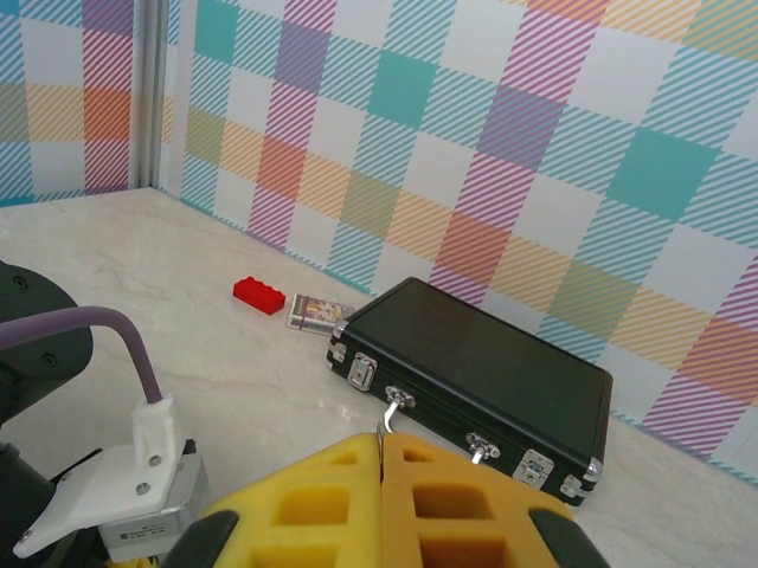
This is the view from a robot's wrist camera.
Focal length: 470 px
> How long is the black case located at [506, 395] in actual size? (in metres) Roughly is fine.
0.29 metres
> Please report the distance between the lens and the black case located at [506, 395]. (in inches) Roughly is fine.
19 inches
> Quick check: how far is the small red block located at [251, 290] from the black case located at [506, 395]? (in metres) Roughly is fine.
0.35 metres
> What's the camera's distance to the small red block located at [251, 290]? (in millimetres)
617 millimetres
